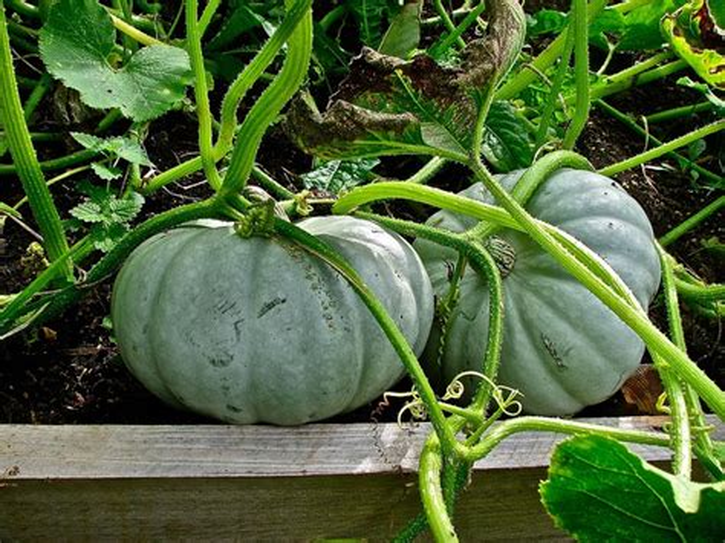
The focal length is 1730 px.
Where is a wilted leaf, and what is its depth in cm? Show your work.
Pixel: (383, 110)
Edges: (288, 127), (470, 100)
Size in the image = √((470 − 288)² + (127 − 100)²) = 184 px
Actual size ≈ 15.3 cm
Distance from the camera = focal length × actual size ÷ size in the image = 1730 × 15.3 ÷ 184 = 143.9 cm
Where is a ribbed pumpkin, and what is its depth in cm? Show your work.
Pixel: (268, 318)
Edges: (115, 325), (430, 315)
Size in the image = √((430 − 115)² + (325 − 315)²) = 315 px
Actual size ≈ 28.2 cm
Distance from the camera = focal length × actual size ÷ size in the image = 1730 × 28.2 ÷ 315 = 154.9 cm
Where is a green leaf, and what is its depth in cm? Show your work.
Pixel: (113, 147)
Edges: (71, 135), (150, 161)
Size in the image = √((150 − 71)² + (161 − 135)²) = 83 px
Actual size ≈ 8.0 cm
Distance from the camera = focal length × actual size ÷ size in the image = 1730 × 8.0 ÷ 83 = 166.7 cm
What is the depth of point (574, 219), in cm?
168.3
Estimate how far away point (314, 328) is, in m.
1.539
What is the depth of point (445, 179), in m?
1.993
